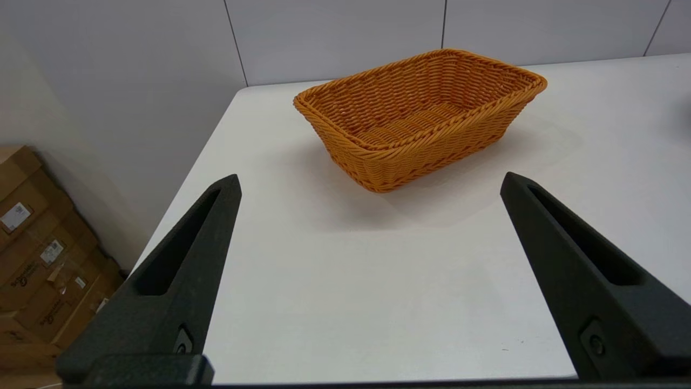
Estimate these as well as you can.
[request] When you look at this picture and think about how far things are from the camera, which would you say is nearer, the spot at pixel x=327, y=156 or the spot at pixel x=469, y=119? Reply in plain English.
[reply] Of the spot at pixel x=327, y=156 and the spot at pixel x=469, y=119, the camera is closer to the spot at pixel x=469, y=119.
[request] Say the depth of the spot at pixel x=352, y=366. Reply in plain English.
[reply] The depth of the spot at pixel x=352, y=366 is 27.6 centimeters.
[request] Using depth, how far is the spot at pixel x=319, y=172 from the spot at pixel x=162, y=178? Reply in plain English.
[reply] Going straight from the spot at pixel x=319, y=172 to the spot at pixel x=162, y=178 covers 54.6 centimeters.
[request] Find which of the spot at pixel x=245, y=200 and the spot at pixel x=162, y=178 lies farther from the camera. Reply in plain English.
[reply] Out of the spot at pixel x=245, y=200 and the spot at pixel x=162, y=178, the one further from the camera is the spot at pixel x=162, y=178.
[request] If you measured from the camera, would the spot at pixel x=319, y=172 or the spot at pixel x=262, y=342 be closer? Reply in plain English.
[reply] Between the spot at pixel x=319, y=172 and the spot at pixel x=262, y=342, the one closer to the camera is the spot at pixel x=262, y=342.
